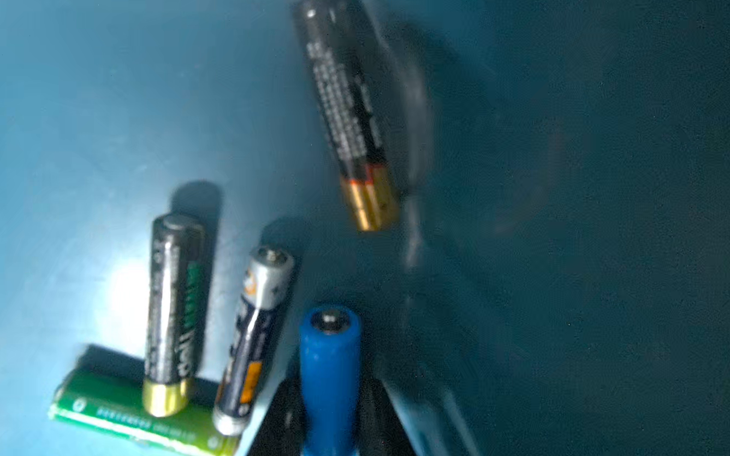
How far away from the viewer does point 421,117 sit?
0.261 feet

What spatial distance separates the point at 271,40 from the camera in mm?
67

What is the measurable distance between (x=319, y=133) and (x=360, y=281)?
35 millimetres

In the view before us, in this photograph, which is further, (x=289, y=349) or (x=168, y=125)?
(x=289, y=349)

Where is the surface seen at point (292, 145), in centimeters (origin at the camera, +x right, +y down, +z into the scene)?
(-1.5, -1.6, 7.6)

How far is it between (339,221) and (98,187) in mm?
52

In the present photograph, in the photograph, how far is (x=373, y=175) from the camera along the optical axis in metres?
0.08

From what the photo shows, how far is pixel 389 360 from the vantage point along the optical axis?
10.0 centimetres

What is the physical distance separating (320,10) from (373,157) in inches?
1.10

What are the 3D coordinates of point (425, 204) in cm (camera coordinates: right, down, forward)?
(1.3, -0.5, 8.7)

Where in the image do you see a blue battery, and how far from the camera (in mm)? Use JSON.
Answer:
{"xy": [329, 358], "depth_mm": 78}

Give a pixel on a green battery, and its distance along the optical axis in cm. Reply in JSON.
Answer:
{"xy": [143, 415], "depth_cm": 8.2}

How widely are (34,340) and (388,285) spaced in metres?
0.08

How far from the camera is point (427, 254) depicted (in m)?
0.09

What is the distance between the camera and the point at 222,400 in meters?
0.09

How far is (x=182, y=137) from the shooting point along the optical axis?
0.228 feet

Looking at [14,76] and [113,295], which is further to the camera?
[113,295]

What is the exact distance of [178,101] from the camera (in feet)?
0.22

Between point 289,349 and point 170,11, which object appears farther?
point 289,349
